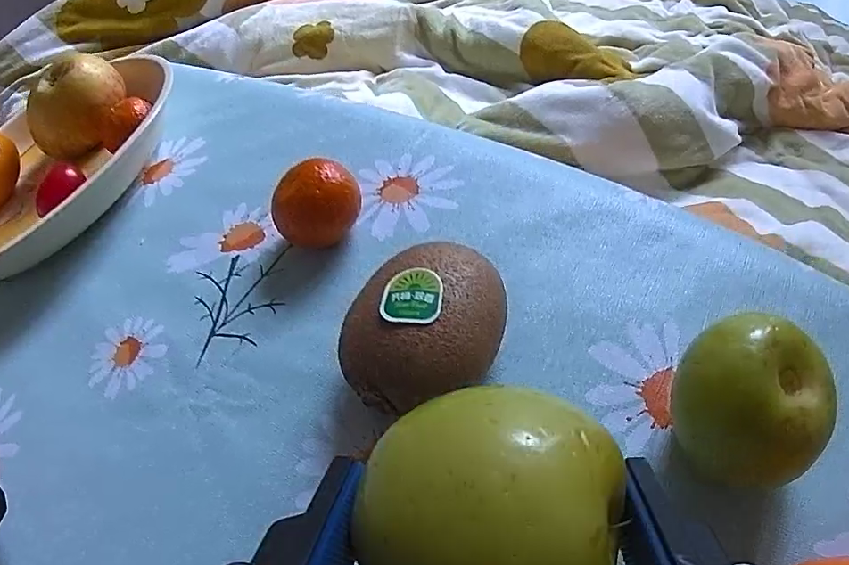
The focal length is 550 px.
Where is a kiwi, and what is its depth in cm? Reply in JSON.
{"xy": [397, 365], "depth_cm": 15.6}
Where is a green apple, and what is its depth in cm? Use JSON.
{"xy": [486, 519], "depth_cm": 8.8}
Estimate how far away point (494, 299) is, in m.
0.173
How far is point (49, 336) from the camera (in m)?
0.203
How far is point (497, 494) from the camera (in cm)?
9.0
